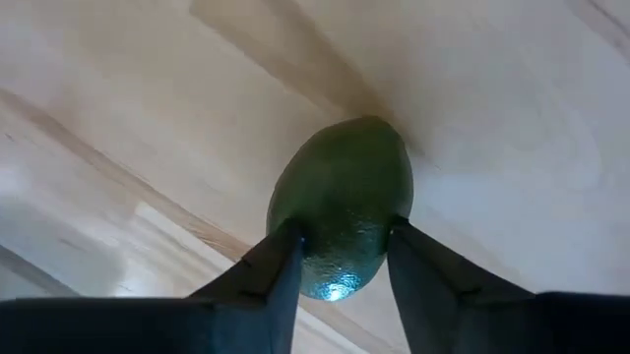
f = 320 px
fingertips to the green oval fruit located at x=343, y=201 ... 15mm.
